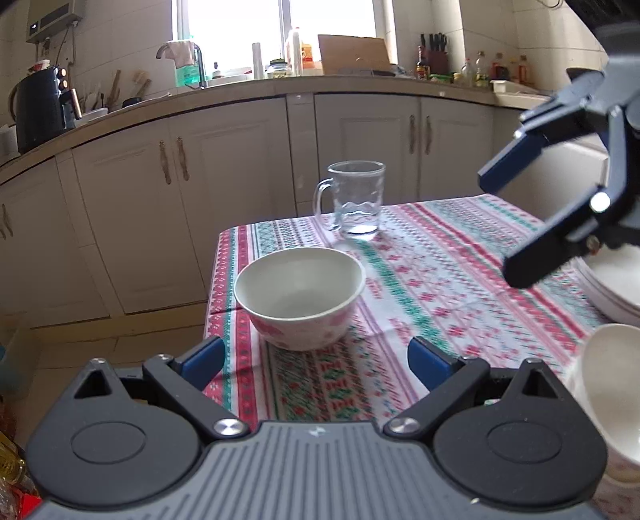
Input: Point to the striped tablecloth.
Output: 432,287
